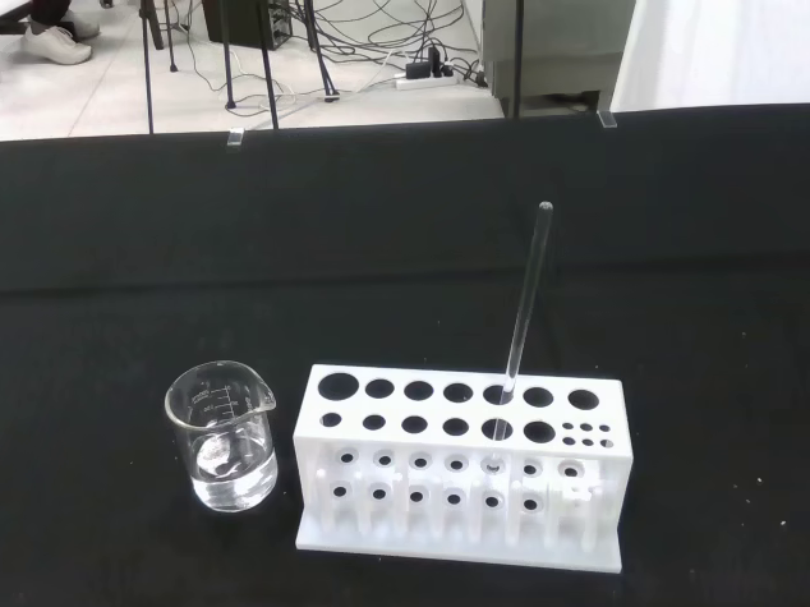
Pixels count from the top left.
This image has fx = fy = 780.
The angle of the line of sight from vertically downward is 50°.
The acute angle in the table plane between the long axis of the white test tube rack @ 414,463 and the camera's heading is 83°.
